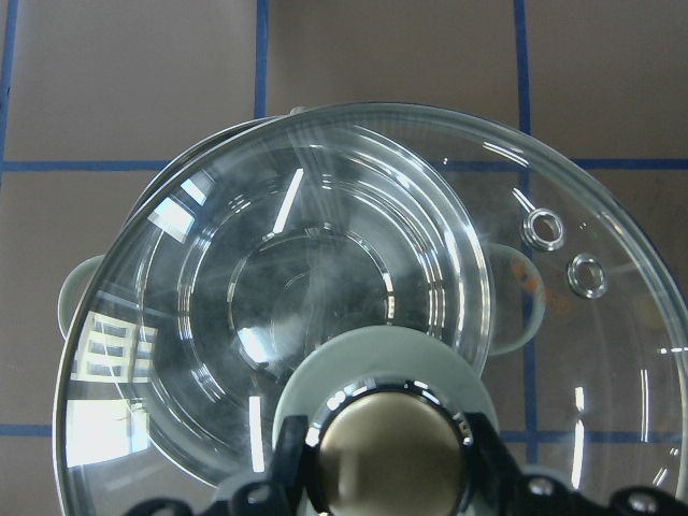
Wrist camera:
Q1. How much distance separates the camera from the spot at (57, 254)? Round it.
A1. 44 cm

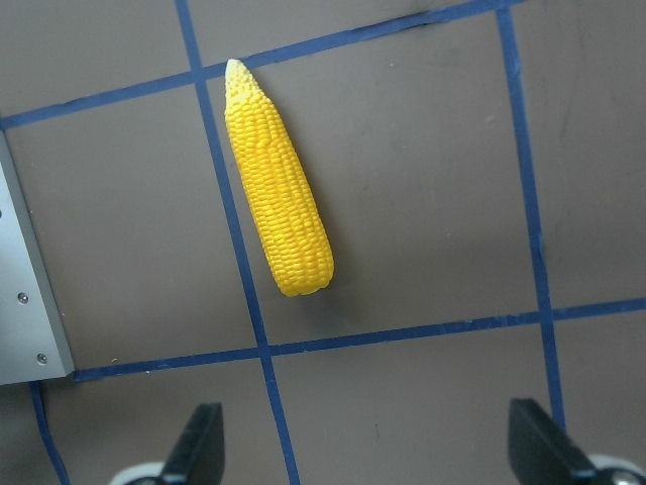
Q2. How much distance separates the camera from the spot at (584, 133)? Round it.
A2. 34 cm

